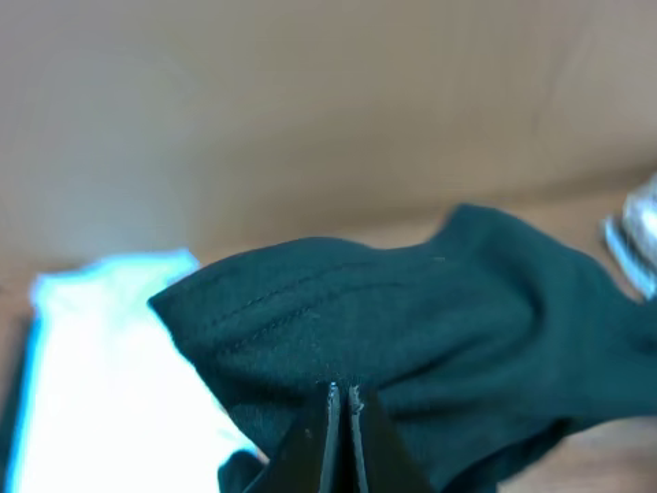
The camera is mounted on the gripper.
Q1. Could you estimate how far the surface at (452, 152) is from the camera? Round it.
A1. about 60 cm

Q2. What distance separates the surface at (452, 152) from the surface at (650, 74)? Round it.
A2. about 26 cm

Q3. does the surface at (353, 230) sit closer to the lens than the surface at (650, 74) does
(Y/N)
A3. N

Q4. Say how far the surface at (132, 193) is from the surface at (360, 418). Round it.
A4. about 56 cm

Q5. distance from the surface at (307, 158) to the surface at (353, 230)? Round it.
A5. about 20 cm

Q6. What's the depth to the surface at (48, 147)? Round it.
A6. about 48 cm

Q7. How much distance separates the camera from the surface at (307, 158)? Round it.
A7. about 56 cm

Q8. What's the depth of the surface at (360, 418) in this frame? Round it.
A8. about 7 cm

